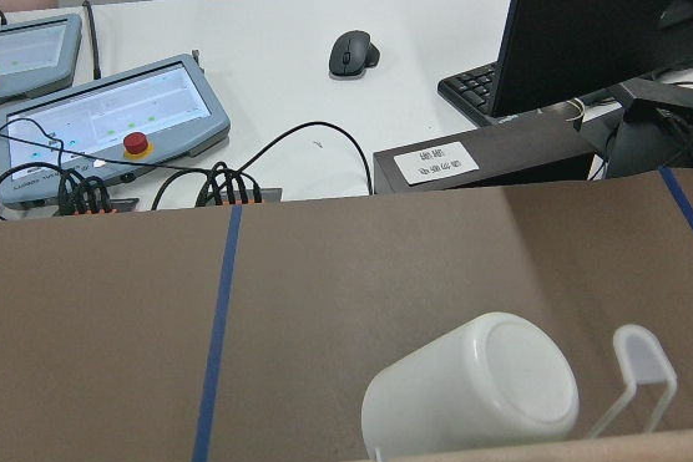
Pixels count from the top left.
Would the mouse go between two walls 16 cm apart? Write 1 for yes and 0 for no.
1

